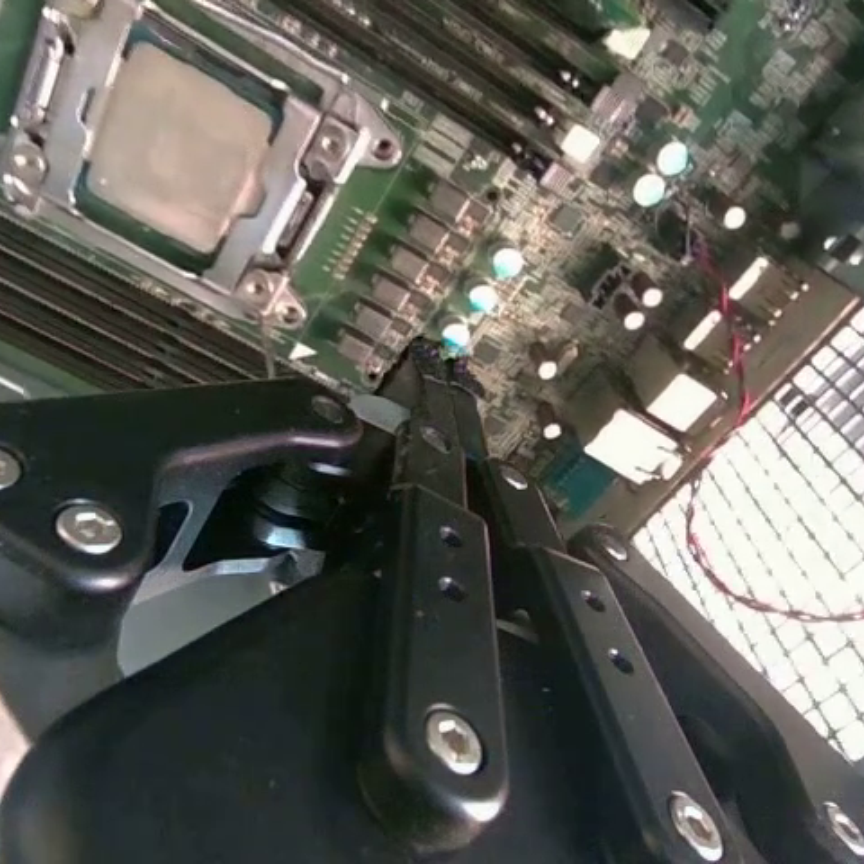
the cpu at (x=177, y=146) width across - 4 cm.
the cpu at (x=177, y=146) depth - 19 cm.
